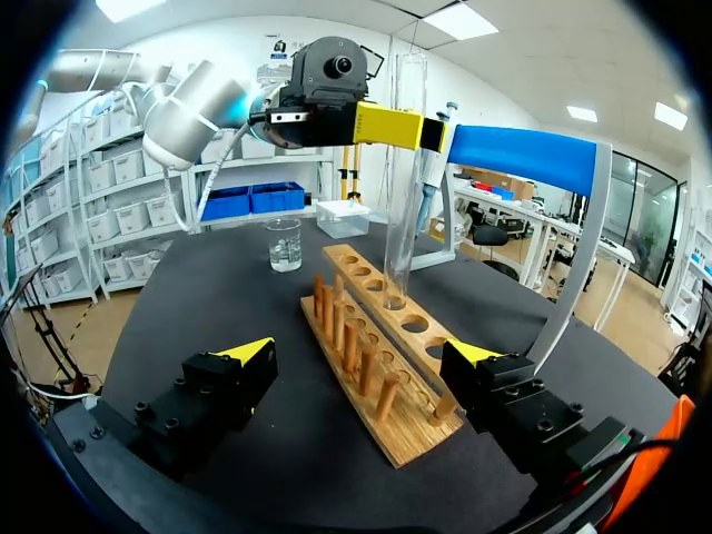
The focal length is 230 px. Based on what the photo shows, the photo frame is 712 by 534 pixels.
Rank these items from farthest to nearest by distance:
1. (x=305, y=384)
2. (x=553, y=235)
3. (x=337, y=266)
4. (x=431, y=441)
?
(x=553, y=235) > (x=337, y=266) > (x=305, y=384) > (x=431, y=441)

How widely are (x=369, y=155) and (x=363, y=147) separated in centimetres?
12.3

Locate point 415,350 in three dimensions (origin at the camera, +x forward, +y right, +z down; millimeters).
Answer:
(143, 36, 60)

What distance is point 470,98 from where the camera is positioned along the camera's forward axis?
105.67 inches

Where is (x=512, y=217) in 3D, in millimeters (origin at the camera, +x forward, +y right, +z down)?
(2927, 2251, -632)

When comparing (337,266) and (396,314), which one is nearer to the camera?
(396,314)

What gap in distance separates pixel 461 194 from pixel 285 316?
1997 millimetres

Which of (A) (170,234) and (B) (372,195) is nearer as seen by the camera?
(A) (170,234)

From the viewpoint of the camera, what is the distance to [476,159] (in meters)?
0.28

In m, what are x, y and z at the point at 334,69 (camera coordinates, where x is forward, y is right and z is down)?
(0.153, -0.023, -0.165)

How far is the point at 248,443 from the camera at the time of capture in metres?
0.13

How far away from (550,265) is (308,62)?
93.36 inches

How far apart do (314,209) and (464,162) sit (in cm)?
165.4

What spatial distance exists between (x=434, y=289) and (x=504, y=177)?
9.944 ft

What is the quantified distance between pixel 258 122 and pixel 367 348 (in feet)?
0.79

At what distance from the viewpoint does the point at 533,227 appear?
3368 mm

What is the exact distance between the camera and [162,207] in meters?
1.29

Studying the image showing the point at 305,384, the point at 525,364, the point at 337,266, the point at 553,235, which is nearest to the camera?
the point at 525,364

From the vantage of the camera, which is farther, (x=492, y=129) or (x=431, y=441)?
(x=492, y=129)

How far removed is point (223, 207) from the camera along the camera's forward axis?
1459 mm

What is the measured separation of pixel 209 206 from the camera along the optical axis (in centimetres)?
141.2

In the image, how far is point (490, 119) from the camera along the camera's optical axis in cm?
301.1

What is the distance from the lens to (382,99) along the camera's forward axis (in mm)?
2193
